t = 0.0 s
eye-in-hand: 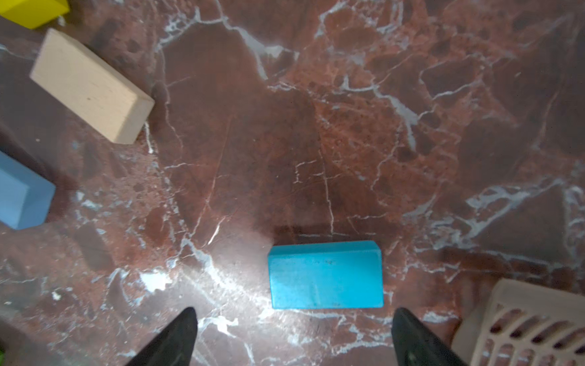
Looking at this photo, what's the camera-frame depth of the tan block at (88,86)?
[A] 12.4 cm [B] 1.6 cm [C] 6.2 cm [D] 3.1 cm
[A]
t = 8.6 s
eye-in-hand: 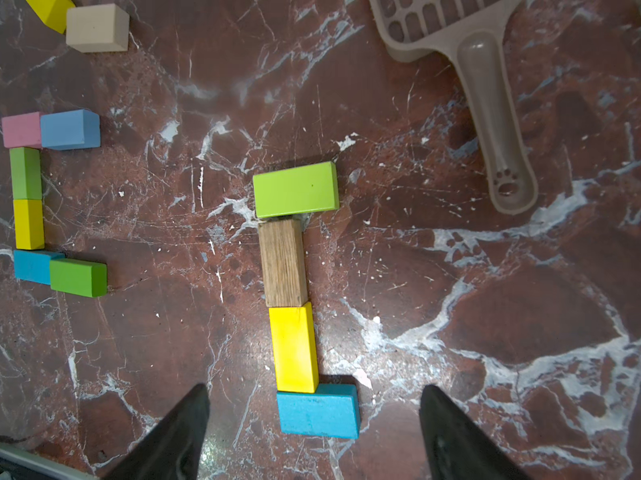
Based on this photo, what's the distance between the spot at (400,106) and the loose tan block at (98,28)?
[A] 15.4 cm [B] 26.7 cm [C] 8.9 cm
[B]
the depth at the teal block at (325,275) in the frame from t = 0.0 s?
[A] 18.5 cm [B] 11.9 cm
[B]
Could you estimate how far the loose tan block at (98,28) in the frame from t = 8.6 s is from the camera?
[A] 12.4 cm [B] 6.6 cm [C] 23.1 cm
[C]
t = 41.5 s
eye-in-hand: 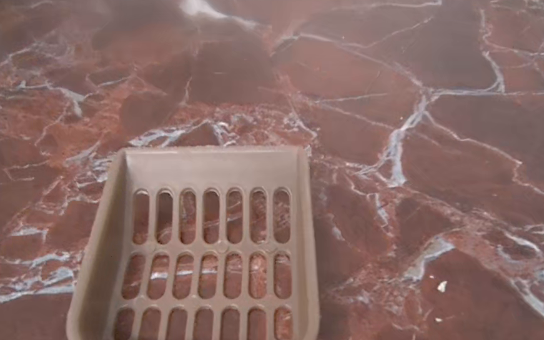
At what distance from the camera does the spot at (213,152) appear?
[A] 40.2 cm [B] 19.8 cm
[B]
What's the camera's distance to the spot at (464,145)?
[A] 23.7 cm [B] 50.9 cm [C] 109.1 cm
[A]
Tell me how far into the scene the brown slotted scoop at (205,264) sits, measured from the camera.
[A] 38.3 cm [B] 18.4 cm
[B]
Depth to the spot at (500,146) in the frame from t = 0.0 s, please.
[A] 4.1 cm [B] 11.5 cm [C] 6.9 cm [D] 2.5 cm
[B]
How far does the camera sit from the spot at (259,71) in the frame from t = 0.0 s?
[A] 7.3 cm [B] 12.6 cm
[B]
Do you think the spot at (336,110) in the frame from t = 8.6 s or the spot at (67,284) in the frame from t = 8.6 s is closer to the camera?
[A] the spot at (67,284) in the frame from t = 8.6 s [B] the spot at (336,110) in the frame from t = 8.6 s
[B]
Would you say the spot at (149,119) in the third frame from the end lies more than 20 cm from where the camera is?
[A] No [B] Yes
[A]
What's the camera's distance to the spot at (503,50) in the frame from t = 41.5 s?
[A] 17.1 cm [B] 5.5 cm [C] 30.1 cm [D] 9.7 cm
[C]
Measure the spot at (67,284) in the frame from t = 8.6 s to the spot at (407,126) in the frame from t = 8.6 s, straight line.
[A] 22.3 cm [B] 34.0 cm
[B]
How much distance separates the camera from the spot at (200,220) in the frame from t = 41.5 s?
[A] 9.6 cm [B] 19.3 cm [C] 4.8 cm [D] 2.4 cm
[B]
